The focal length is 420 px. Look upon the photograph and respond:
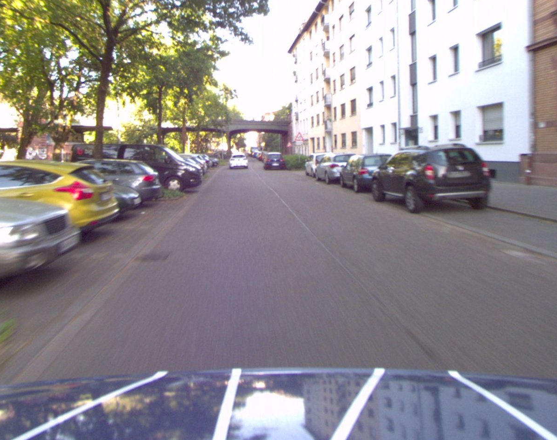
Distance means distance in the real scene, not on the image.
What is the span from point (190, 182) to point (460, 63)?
41.9 ft

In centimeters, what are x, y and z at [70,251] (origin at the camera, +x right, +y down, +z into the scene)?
(-253, 37, 496)

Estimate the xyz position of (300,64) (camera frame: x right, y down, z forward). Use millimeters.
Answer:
(2971, -22736, 59320)

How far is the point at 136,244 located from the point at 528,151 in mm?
13512

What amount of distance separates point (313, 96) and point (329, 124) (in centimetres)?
978

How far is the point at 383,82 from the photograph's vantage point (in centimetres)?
2859

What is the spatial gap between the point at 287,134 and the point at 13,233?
238ft

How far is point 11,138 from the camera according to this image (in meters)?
57.0

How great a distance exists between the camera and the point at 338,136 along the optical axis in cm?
4085

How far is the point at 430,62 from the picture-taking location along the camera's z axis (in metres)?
21.5

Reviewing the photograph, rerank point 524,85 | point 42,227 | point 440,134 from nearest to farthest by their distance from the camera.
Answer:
point 42,227, point 524,85, point 440,134

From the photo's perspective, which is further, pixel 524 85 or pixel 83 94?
pixel 83 94

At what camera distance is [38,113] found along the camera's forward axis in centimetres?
2908

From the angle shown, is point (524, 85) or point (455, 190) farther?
point (524, 85)

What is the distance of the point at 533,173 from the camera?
49.0 feet

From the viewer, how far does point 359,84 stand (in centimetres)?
3359

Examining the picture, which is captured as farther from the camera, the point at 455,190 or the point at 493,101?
the point at 493,101

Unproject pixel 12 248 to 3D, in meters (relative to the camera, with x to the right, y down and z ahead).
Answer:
(-3.06, 0.32, 4.66)

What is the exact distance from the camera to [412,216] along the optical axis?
35.8 feet

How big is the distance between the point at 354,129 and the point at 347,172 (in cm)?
1950

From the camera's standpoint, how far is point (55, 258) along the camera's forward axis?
4590mm

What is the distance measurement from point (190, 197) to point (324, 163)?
27.8 feet

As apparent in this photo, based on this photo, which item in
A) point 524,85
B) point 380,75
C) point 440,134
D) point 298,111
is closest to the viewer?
point 524,85
